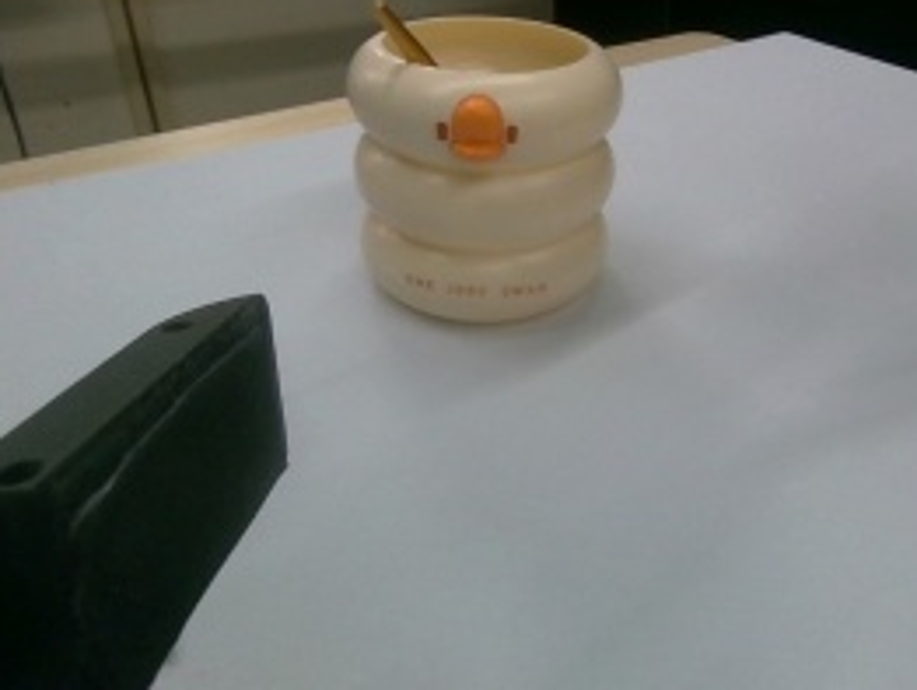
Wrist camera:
1. Set the gripper width for the holder located at [481, 169]: how wide is it? Report lengths in centimetres. Roughly is fine. Write numbers in words.
ten centimetres
